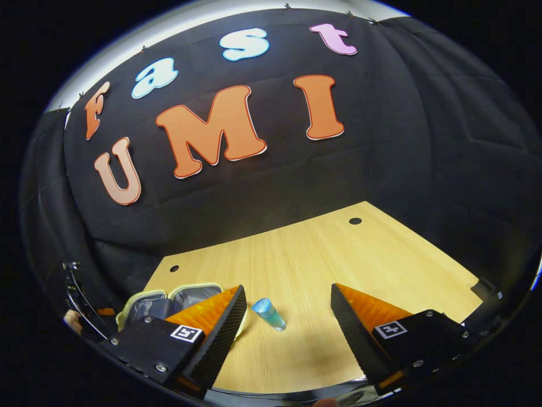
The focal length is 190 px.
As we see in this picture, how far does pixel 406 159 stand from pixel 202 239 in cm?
107.4

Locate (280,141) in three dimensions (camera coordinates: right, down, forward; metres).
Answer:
(0.031, -0.257, 0.623)

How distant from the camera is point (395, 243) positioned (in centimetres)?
46.9

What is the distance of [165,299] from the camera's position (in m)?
0.405

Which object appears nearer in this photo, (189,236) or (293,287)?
(293,287)

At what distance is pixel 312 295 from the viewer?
0.404 metres

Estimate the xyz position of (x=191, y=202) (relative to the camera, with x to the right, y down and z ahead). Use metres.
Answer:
(-0.327, -0.008, 0.691)

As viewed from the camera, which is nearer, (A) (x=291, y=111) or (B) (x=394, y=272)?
(B) (x=394, y=272)

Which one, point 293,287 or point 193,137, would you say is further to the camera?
point 193,137

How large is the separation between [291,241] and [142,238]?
0.732 meters

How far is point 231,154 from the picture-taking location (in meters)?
0.624

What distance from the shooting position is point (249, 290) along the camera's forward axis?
0.485 meters

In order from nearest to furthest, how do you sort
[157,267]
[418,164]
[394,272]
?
[394,272], [418,164], [157,267]

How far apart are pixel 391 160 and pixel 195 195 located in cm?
89.0

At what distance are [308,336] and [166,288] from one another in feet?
1.923

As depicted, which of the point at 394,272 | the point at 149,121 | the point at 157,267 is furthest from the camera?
the point at 157,267

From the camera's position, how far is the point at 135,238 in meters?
0.726

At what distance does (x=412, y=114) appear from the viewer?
1.637 feet

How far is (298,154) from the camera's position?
656 mm

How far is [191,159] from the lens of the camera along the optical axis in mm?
610

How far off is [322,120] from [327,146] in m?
0.120

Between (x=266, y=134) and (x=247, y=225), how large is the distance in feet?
1.417

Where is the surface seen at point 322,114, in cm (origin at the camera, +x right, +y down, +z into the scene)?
(18.8, -38.2, 58.7)
